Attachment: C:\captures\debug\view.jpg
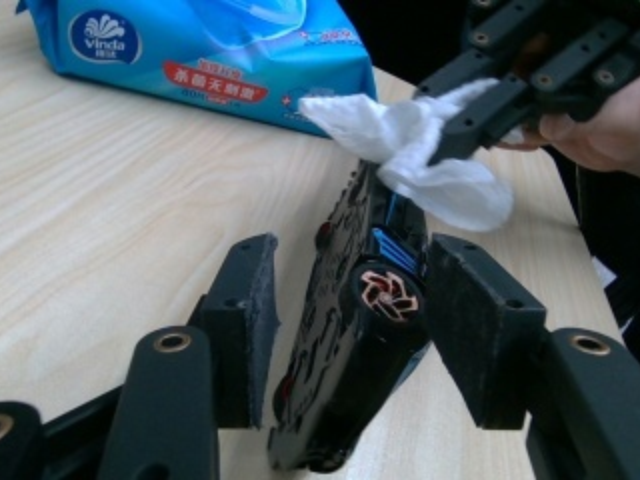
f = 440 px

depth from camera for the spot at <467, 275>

82 millimeters

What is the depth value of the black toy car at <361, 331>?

79 millimeters

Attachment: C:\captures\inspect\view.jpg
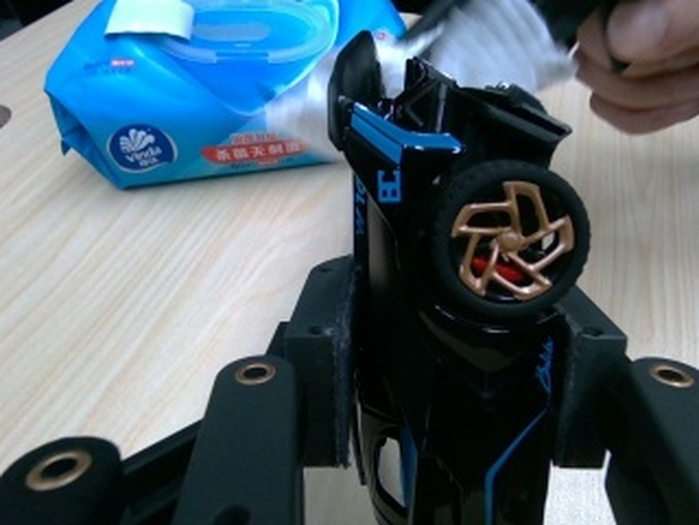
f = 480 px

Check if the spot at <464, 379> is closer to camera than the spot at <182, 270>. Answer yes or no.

Yes

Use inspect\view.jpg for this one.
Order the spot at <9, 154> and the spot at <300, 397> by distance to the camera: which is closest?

The spot at <300, 397>

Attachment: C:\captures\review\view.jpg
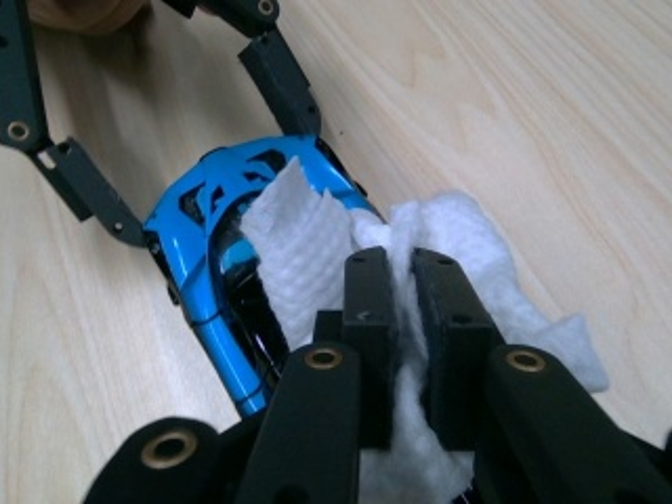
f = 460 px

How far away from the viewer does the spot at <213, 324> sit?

128 millimeters

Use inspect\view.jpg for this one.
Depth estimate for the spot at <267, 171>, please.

296 millimeters

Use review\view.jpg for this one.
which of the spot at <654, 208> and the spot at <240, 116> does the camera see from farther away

The spot at <240, 116>

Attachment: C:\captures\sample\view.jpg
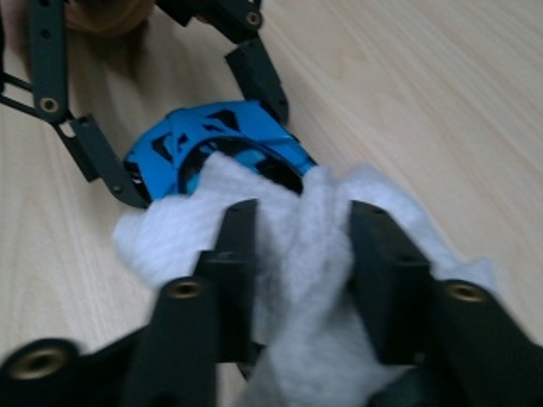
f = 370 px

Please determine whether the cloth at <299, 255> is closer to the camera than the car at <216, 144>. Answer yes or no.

Yes

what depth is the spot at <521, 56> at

219 millimeters

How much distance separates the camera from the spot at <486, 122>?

190 millimeters

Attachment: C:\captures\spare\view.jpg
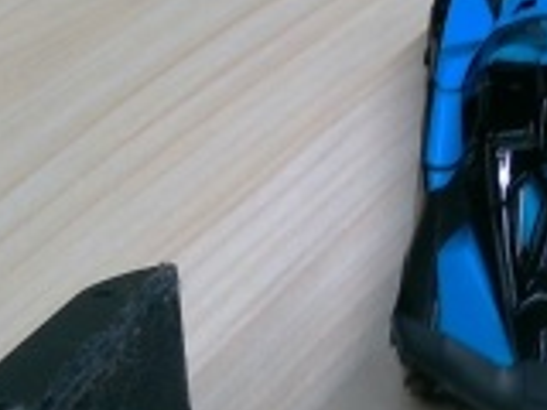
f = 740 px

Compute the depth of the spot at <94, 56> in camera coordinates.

247 millimeters

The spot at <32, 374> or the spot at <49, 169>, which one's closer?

The spot at <32, 374>

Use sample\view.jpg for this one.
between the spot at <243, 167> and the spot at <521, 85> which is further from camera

The spot at <521, 85>

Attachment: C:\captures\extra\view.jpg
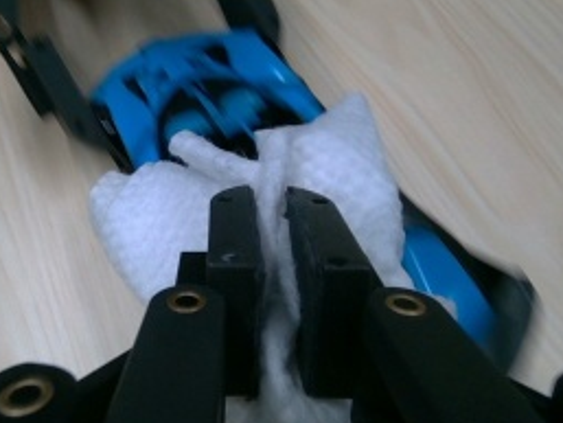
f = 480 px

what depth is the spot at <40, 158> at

159 millimeters

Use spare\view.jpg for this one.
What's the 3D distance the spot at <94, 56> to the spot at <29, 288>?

84 millimeters

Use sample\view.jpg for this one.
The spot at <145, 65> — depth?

211 millimeters

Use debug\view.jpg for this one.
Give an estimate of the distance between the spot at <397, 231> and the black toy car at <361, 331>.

50 millimeters

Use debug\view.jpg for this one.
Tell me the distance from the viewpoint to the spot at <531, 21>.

177 millimeters

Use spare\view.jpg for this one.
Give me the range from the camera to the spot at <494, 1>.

204 millimeters

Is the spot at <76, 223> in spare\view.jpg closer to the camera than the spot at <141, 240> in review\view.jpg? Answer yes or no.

No

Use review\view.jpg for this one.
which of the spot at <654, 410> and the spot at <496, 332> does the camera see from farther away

The spot at <654, 410>

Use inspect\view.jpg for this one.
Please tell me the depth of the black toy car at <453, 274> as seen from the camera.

69 millimeters

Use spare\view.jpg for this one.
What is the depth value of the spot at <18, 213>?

211 millimeters

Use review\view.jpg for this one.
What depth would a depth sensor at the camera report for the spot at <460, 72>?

199 millimeters

